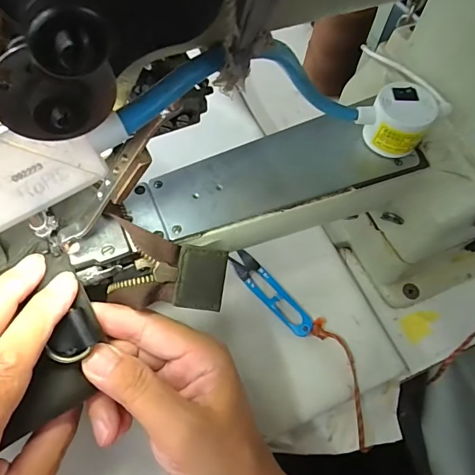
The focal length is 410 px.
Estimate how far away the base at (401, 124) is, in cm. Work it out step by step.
Edge pixels: (366, 144), (430, 93)
Real span: about 5.2 cm
Span in pixels = sqrt((430 - 366)^2 + (144 - 93)^2) = 82 px
Depth = focal length * real span / span in pixels = 410 * 5.2 / 82 = 26.0 cm
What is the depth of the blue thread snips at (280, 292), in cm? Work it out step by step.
Edge pixels: (230, 256), (309, 335)
Real span: about 9.6 cm
Span in pixels = sqrt((309 - 230)^2 + (335 - 256)^2) = 112 px
Depth = focal length * real span / span in pixels = 410 * 9.6 / 112 = 35.1 cm
